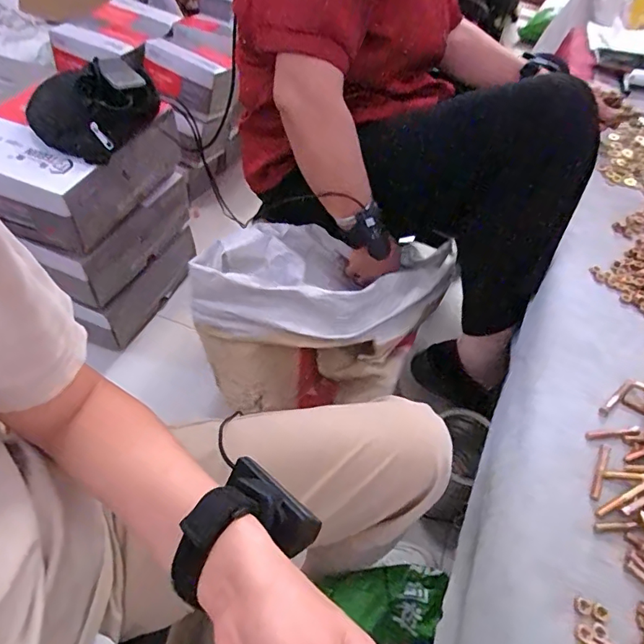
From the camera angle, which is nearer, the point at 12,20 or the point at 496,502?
the point at 496,502

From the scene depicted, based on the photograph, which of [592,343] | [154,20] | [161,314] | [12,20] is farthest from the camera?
[12,20]

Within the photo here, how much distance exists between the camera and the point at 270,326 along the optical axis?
2.305 feet

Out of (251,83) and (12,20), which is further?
(12,20)

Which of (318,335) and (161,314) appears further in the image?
(161,314)

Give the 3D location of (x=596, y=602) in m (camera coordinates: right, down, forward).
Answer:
(0.219, 0.224, 0.381)

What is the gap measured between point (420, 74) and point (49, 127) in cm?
60.3

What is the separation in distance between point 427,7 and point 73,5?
1043mm

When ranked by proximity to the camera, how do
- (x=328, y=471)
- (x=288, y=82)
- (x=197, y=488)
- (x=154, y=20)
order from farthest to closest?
(x=154, y=20), (x=288, y=82), (x=328, y=471), (x=197, y=488)

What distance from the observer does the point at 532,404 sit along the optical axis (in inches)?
20.01

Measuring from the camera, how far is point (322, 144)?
0.644m

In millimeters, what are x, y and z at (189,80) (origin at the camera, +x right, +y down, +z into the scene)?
(-296, -537, 1063)

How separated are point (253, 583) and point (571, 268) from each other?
564 millimetres

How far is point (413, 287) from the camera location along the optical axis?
0.750 meters

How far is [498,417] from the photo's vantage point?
1.731 ft

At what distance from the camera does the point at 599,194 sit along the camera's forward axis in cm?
74.1

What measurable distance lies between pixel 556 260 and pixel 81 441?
0.593 m

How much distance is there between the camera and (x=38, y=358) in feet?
0.981

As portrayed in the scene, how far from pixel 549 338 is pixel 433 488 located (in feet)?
0.815

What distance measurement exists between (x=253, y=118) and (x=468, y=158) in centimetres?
34.0

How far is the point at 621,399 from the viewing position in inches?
19.74

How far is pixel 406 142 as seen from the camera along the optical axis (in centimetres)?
76.4

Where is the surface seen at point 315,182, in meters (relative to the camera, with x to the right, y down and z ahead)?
(-0.009, -0.196, 0.671)
